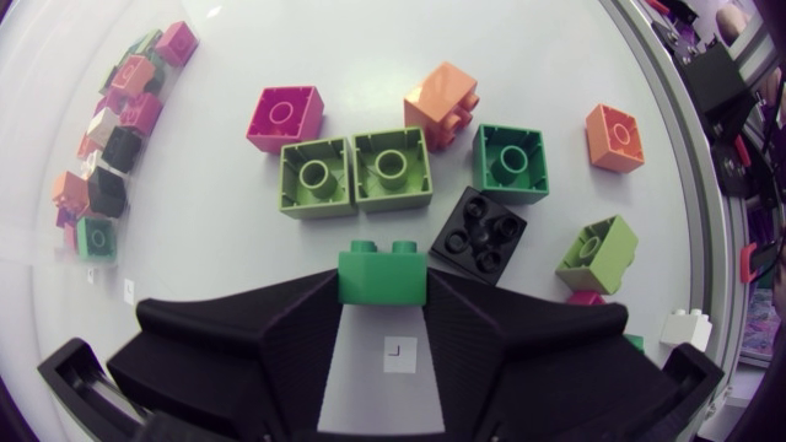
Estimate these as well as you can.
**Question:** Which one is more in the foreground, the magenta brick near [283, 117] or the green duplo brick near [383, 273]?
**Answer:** green duplo brick

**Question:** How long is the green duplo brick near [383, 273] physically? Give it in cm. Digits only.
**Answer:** 3.1

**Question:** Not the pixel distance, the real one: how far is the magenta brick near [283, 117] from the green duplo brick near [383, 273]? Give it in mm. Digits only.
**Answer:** 97

